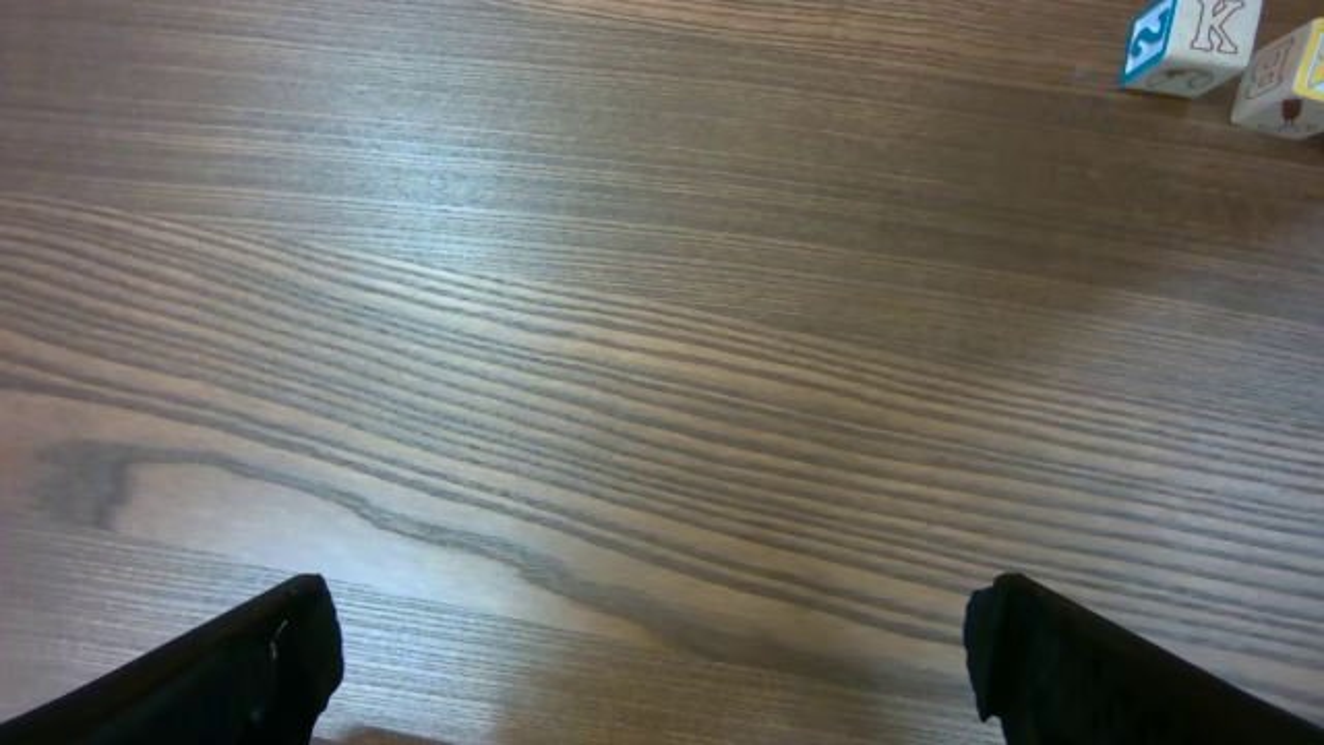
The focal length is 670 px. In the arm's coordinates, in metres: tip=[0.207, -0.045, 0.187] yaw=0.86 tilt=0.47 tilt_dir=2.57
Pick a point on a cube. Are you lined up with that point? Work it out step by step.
Cube: at (1192, 34)
Where the gripper would land: (692, 456)
Gap right in the image: about 0.187 m
Gap up in the image: about 0.165 m
Image right, in the arm's axes = (cos(yaw), sin(yaw)) = (cos(0.86), sin(0.86)) = (0.652, 0.758)
Image up, in the arm's axes = (-sin(yaw), cos(yaw)) = (-0.758, 0.652)
Move = gap right * image right + gap up * image up = 0.187 * (0.652, 0.758) + 0.165 * (-0.758, 0.652) = (-0.003, 0.249) m
New position = tip + move = (0.207, -0.045) + (-0.003, 0.249) = (0.204, 0.204) m
Length of the move = sqrt((-0.003)^2 + 0.249^2) = 0.249 m
Lined up (within 0.02 m)? 0.249 >= 0.02, so no
